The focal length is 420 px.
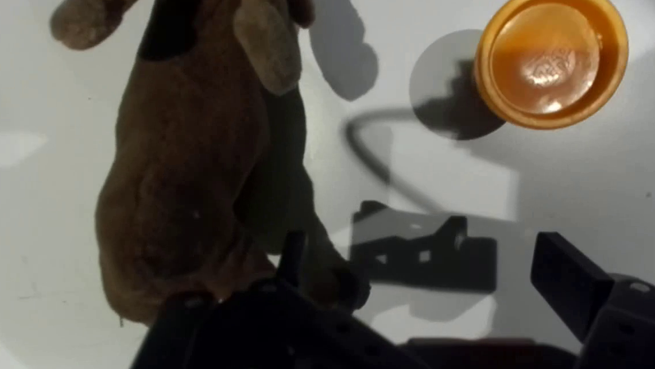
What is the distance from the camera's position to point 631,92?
19.5cm

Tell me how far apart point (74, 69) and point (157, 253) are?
5.81 inches

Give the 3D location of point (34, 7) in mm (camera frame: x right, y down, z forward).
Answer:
(-157, -95, 233)

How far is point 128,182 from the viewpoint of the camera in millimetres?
146

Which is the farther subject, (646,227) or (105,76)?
(105,76)

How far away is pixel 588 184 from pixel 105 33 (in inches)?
8.46

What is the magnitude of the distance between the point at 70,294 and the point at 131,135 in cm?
15.0

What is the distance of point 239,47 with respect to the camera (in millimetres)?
171

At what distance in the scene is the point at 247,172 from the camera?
0.18m

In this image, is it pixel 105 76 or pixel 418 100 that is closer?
pixel 418 100

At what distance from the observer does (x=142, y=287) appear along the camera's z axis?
14.3 centimetres

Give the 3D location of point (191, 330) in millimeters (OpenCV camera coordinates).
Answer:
(-31, 34, 98)

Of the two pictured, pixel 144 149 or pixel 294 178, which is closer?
pixel 144 149

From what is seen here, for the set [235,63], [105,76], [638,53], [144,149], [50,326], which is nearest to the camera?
[144,149]

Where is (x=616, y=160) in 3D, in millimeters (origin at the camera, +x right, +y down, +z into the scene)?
(141, -12, 200)

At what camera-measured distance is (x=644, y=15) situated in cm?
19.0

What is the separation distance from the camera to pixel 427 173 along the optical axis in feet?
0.71

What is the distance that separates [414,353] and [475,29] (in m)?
0.17

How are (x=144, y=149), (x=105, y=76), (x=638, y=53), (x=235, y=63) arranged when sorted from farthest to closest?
(x=105, y=76), (x=638, y=53), (x=235, y=63), (x=144, y=149)

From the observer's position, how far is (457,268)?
0.22 metres

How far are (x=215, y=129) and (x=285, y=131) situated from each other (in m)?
0.06

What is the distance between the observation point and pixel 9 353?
266mm

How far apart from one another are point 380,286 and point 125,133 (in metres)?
0.14
